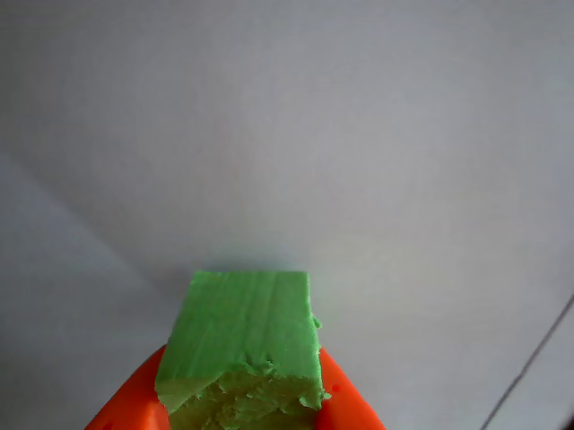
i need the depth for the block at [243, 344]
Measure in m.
0.069 m.
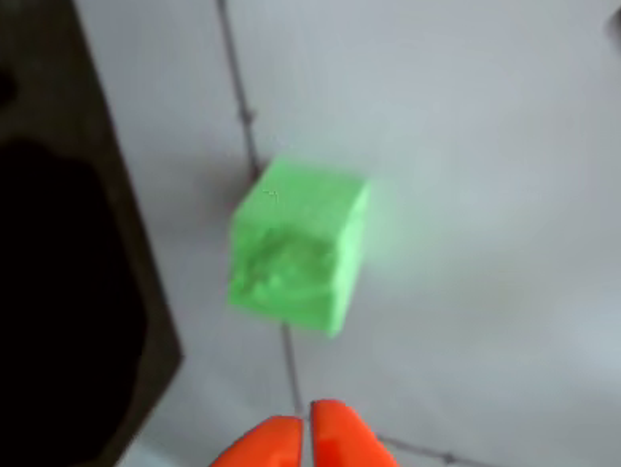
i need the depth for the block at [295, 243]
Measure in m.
0.128 m.
